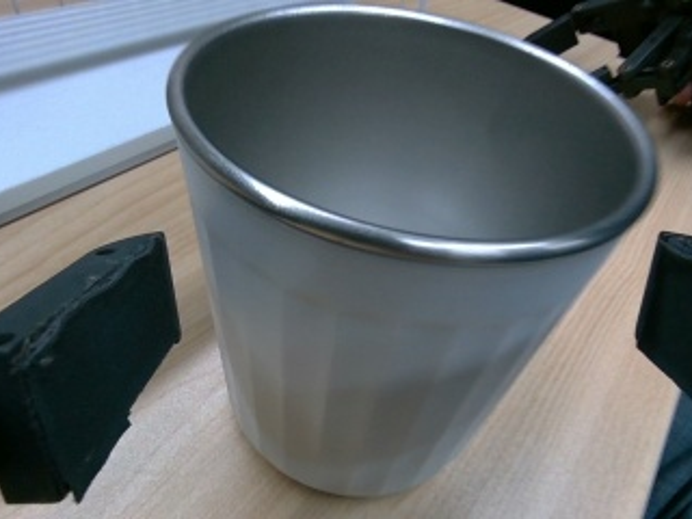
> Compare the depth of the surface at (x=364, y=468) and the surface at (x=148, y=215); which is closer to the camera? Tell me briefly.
The surface at (x=364, y=468), it seems.
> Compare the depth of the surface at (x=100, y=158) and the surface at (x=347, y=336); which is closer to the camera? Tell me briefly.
The surface at (x=347, y=336), it seems.
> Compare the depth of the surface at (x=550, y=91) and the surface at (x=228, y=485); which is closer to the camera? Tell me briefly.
The surface at (x=550, y=91), it seems.
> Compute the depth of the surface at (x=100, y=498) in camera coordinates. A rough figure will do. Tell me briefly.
It's about 0.13 m away.
